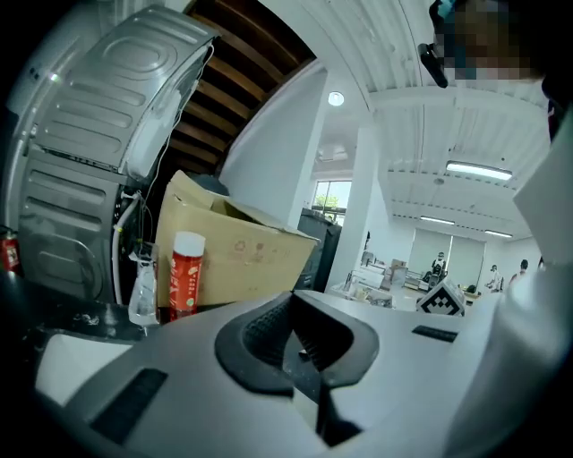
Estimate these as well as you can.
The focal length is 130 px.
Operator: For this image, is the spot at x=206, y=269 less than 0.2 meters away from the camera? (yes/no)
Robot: No.
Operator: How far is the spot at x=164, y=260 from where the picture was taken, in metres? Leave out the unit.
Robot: 0.25
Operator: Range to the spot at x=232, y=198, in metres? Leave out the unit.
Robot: 1.42
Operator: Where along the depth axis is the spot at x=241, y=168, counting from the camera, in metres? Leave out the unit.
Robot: 1.44
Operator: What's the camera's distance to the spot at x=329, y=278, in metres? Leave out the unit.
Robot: 1.40
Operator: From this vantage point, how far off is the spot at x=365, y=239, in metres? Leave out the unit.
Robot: 1.37
